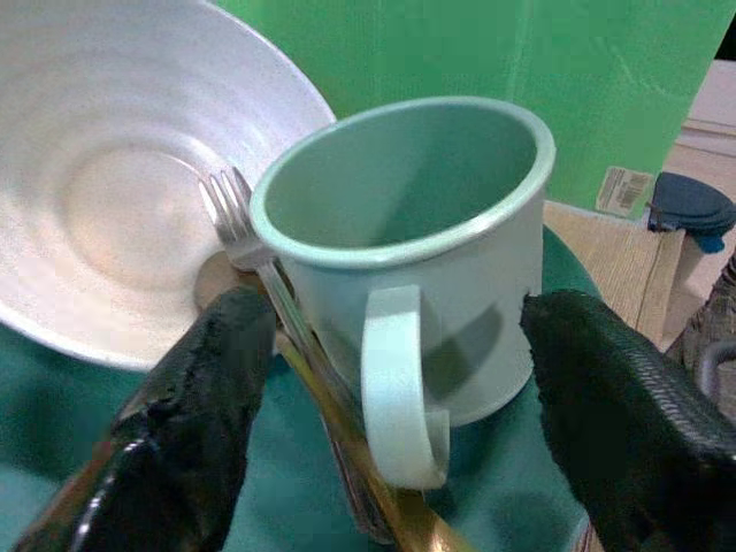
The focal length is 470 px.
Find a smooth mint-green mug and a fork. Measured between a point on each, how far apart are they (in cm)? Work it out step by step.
Smooth mint-green mug: pixel (399, 217), depth ≈ 17.6 cm
Fork: pixel (225, 198), depth ≈ 20.7 cm
Offset across the image ≈ 7.6 cm
Depth offset = 20.7 - 17.6 = 3.1 cm
Straight-line distance = √(offset across the image² + depth offset²) = √(7.6² + 3.1²) = 8.2 cm
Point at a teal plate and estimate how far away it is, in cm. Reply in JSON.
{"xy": [507, 499], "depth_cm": 13.2}
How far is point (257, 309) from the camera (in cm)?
9.5
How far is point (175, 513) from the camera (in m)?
0.062
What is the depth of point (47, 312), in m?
0.160
